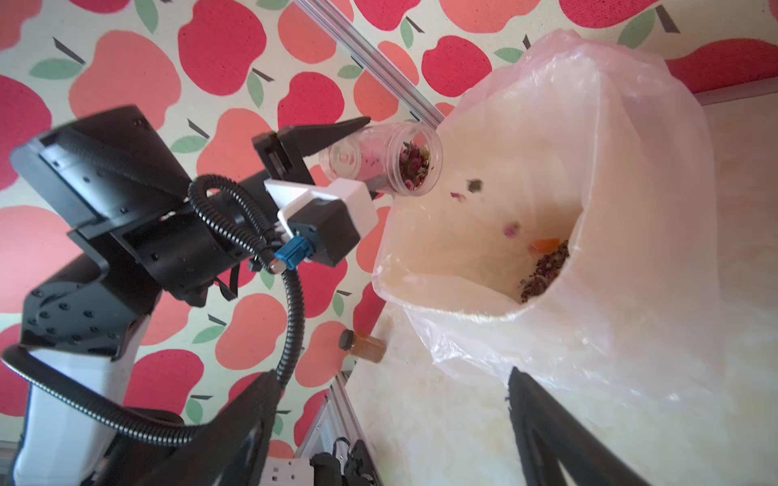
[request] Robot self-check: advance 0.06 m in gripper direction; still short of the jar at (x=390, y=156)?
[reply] yes
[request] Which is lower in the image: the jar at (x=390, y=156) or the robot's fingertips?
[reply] the robot's fingertips
